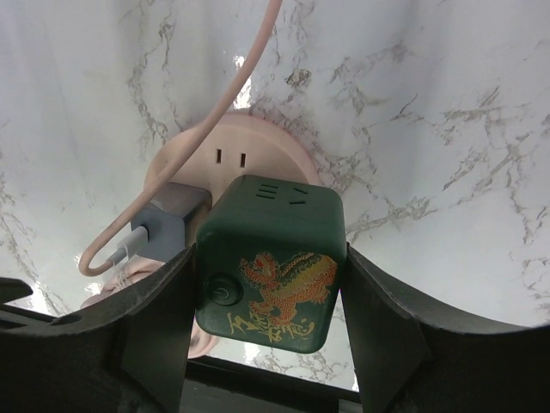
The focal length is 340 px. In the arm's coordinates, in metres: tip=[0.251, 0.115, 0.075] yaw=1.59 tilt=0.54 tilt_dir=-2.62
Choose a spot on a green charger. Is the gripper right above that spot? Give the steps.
Green charger: pixel (271, 237)
Where the gripper would land: (269, 254)
Gap right in the picture: about 0.007 m
Gap up in the picture: about 0.021 m
Picture right, in the arm's axes = (cos(yaw), sin(yaw)) = (cos(1.59), sin(1.59)) = (-0.019, 1.000)
Picture up, in the arm's axes = (-sin(yaw), cos(yaw)) = (-1.000, -0.019)
Move = gap right * picture right + gap up * picture up = 0.007 * (-0.019, 1.000) + 0.021 * (-1.000, -0.019) = (-0.021, 0.007) m
Target = tip + move = (0.251, 0.115) + (-0.021, 0.007) = (0.230, 0.122) m
Length of the move = sqrt((-0.021)^2 + 0.007^2) = 0.022 m
Lined up (within 0.02 m)? 0.022 >= 0.02, so no
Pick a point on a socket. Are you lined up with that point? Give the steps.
Socket: pixel (245, 144)
Where the gripper would land: (269, 254)
Gap right in the picture: about -0.022 m
Gap up in the picture: about 0.041 m
Picture right, in the arm's axes = (cos(yaw), sin(yaw)) = (cos(1.59), sin(1.59)) = (-0.019, 1.000)
Picture up, in the arm's axes = (-sin(yaw), cos(yaw)) = (-1.000, -0.019)
Move = gap right * picture right + gap up * picture up = -0.022 * (-0.019, 1.000) + 0.041 * (-1.000, -0.019) = (-0.041, -0.023) m
Target = tip + move = (0.251, 0.115) + (-0.041, -0.023) = (0.210, 0.092) m
Length of the move = sqrt((-0.041)^2 + (-0.023)^2) = 0.047 m
Lined up (within 0.02 m)? 0.047 >= 0.02, so no
